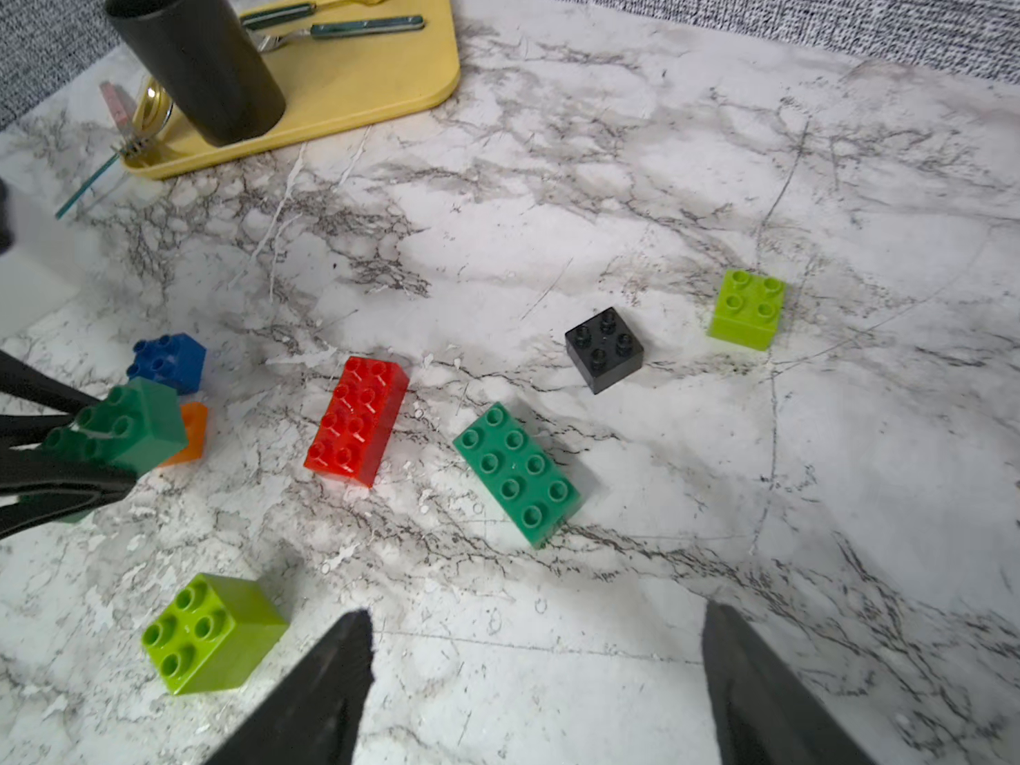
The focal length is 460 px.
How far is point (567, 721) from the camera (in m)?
0.197
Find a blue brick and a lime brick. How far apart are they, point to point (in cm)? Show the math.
Blue brick: at (170, 359), depth ≈ 29.2 cm
Lime brick: at (220, 627), depth ≈ 19.4 cm
Gap in the image plane ≈ 14.5 cm
Depth gap = 29.2 - 19.4 = 9.8 cm
Straight-line distance = sqrt(gap in the image plane^2 + depth gap^2) = sqrt(14.5^2 + 9.8^2) = 17.5 cm
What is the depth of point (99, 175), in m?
0.403
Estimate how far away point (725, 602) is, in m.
0.208
